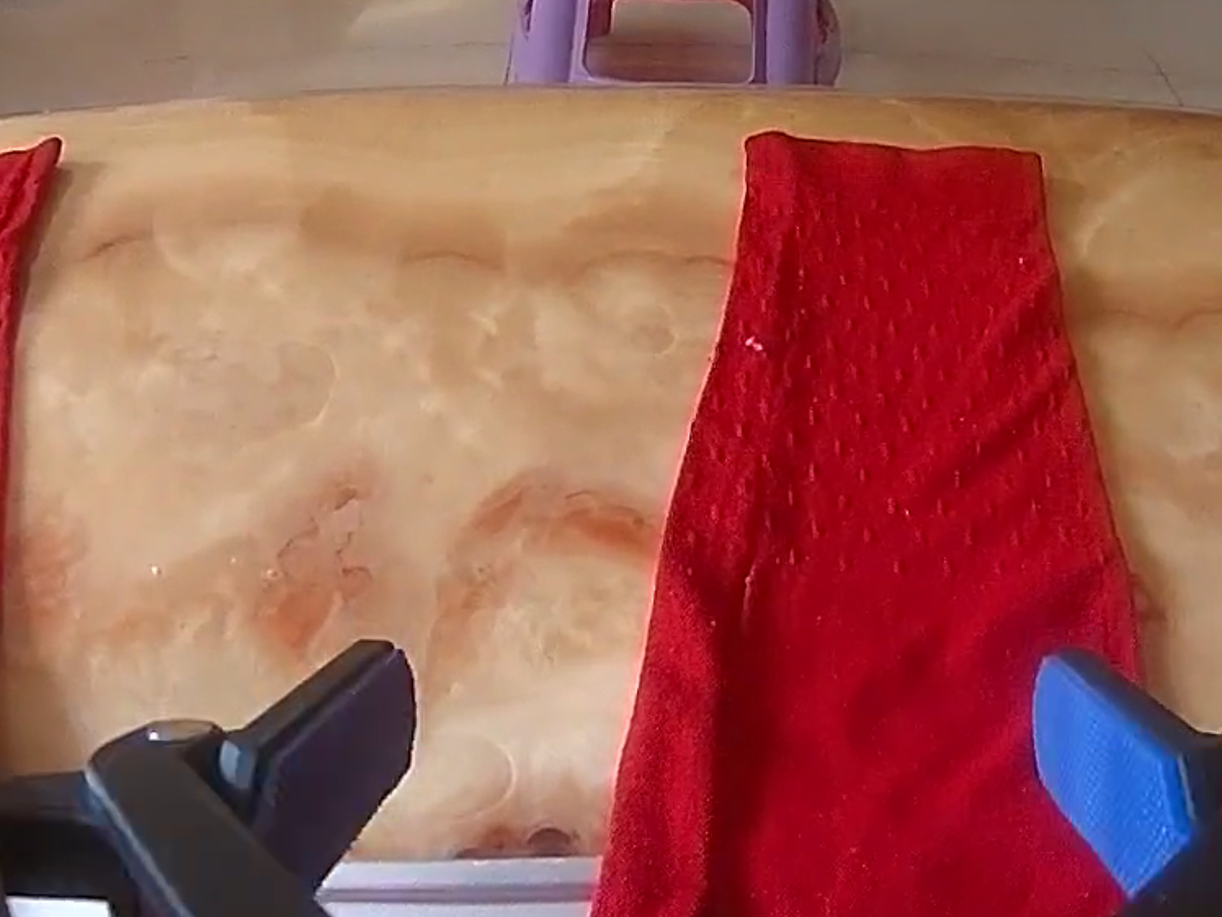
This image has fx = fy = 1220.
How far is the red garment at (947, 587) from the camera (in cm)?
28.2
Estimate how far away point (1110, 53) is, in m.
1.405
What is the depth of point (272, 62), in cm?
128.2
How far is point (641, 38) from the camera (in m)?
1.065
